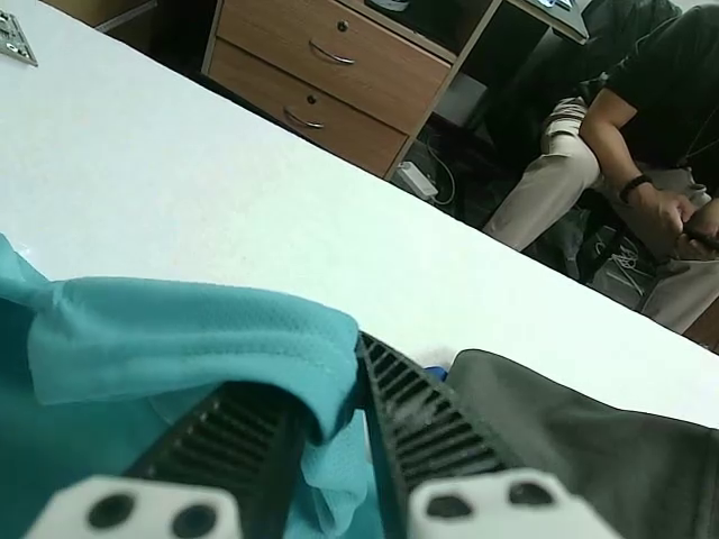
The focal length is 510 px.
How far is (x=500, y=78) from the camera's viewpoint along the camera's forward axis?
1661 mm

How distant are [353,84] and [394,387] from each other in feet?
3.521

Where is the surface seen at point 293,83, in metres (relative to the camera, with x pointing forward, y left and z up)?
(1.112, 0.166, 0.408)

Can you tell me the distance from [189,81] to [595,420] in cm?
40.5

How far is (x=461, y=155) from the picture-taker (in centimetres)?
192.0

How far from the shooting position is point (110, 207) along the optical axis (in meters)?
0.317

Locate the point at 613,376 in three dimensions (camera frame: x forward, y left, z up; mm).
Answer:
(418, -201, -88)

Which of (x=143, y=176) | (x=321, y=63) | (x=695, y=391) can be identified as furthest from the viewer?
(x=321, y=63)

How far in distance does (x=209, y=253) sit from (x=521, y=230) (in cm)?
108.4

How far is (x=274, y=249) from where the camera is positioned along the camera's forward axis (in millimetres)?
353

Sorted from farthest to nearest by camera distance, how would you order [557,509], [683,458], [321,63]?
[321,63] > [683,458] > [557,509]

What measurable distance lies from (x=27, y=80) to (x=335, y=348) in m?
0.369

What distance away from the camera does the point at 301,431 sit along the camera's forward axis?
0.107 m

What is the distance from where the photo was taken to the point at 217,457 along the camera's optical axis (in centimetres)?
8.7

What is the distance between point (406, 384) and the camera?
0.108 metres

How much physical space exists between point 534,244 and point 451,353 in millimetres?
1567

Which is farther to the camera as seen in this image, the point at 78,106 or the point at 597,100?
the point at 597,100

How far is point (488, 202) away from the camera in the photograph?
1.804 metres

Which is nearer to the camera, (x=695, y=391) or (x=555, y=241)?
(x=695, y=391)

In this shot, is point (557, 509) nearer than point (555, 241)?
Yes

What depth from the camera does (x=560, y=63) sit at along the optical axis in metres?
1.554

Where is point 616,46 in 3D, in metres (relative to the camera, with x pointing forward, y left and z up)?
(1.436, -0.696, 0.631)

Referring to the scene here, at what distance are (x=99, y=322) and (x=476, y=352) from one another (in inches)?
9.87
